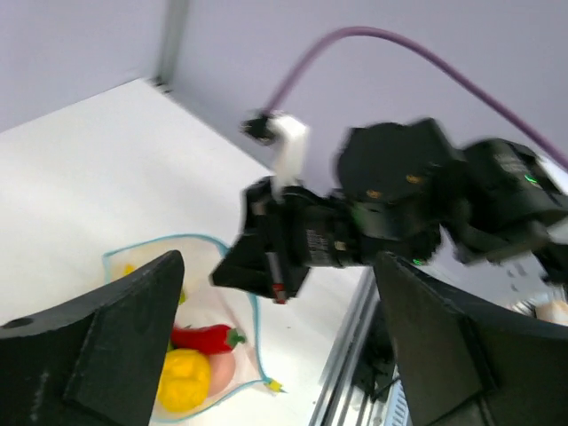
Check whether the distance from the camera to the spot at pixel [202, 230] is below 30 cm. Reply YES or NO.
NO
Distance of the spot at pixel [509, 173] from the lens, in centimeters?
approx. 22.7 cm
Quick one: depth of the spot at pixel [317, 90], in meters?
approx. 0.753 m
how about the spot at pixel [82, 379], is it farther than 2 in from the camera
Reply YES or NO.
YES
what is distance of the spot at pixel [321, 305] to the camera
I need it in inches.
approx. 26.2 in
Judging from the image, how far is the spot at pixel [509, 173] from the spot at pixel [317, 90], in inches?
approx. 23.0 in
